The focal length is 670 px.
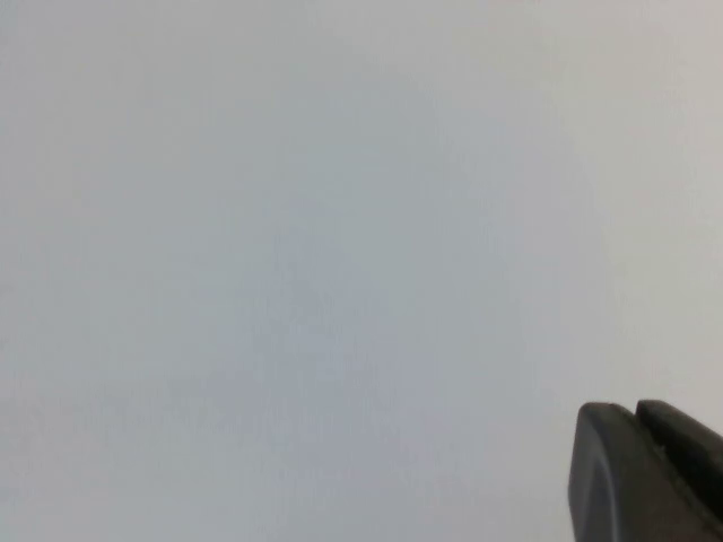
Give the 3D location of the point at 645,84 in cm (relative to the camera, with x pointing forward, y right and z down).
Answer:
(46.8, 19.4, -13.1)

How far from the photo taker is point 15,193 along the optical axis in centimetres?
44.2

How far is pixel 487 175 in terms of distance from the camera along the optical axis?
1.523 feet

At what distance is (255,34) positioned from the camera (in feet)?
1.465

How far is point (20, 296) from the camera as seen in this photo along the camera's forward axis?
0.446 metres

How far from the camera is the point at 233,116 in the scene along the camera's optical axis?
0.448m

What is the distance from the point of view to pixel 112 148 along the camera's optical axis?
44.4 cm

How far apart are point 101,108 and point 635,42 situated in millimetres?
360

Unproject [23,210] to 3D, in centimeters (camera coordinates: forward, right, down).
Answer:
(44.3, -22.0, -4.1)

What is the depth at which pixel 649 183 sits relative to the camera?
1.555ft

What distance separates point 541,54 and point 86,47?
30.0cm

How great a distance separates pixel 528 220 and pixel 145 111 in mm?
266

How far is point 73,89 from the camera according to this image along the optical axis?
0.440 metres

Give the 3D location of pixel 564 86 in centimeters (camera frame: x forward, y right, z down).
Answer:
(46.4, 13.7, -12.8)

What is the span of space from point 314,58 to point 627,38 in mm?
214

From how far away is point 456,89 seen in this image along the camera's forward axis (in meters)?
0.458

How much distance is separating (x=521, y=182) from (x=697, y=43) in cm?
15.5

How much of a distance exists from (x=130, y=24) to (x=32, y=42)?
6.3 cm
